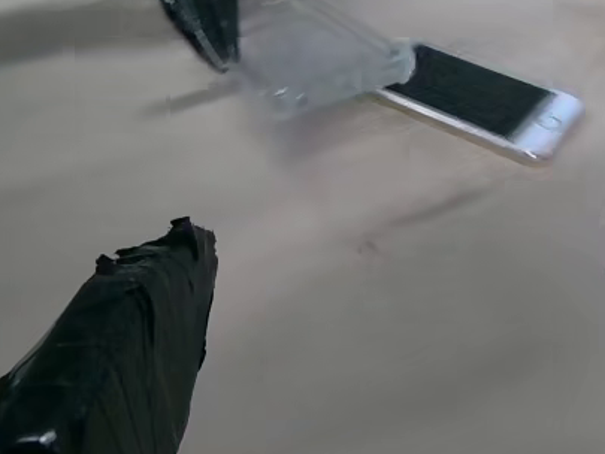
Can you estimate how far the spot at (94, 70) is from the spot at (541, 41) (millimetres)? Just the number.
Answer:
255
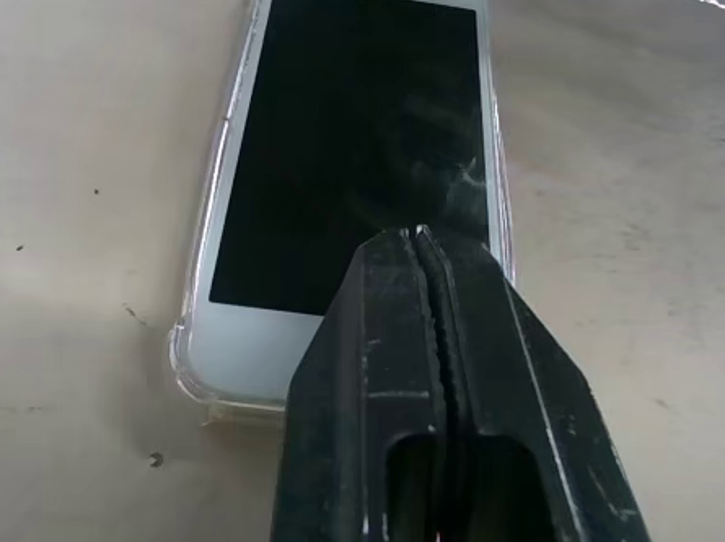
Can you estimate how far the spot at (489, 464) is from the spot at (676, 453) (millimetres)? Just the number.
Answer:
67
